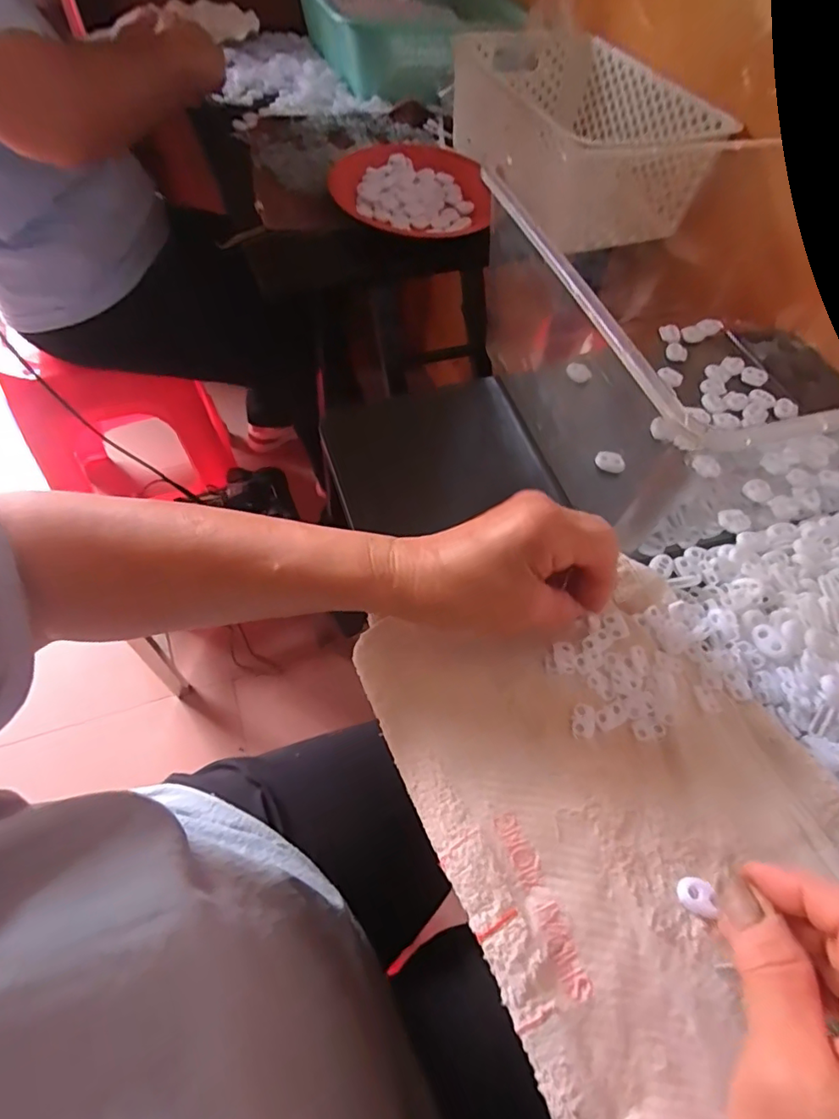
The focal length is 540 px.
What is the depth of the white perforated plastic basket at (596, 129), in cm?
67.2
